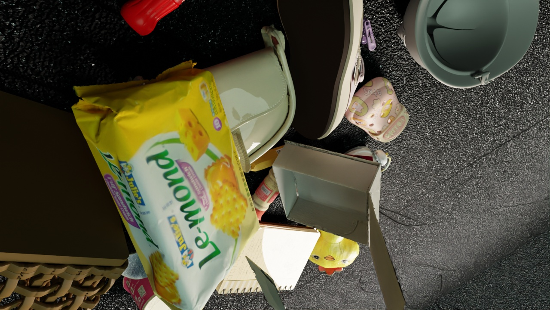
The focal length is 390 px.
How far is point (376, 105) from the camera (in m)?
0.656
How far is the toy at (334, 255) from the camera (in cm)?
94.9
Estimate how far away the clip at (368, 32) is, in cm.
58.5
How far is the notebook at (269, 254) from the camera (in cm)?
83.7
